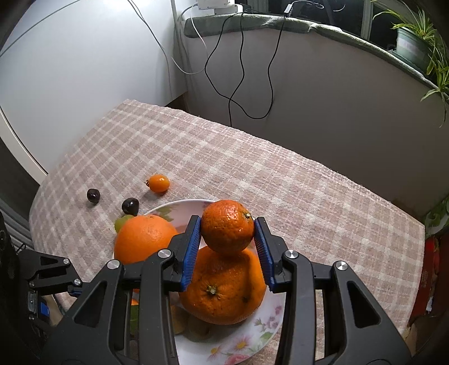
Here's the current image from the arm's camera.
Prompt: If the camera's axes are x right, y down, z forward, what are the coordinates of the smaller mandarin relative to the camera, in cm?
Response: (0.1, 3.0, 10.4)

